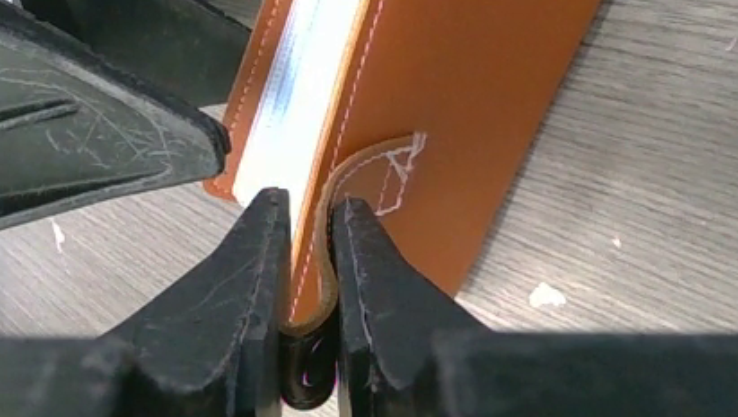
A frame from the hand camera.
Find the distance between the surface at [216, 186] and the camera. (Unit: centimeters) Leave out the unit.
22.5
Where along the depth axis is the surface at [363, 247], counting from the camera? (Unit: centimeters) Leave out the unit.
11.4
What distance is the surface at [386, 211] from the camera at? (Unit: centimeters) Leave out the unit.
18.4
Of the surface at [182, 225] and the surface at [209, 335], which one is farther from the camera?
surface at [182, 225]
which one is more distant the surface at [406, 333] or the surface at [268, 13]
surface at [268, 13]
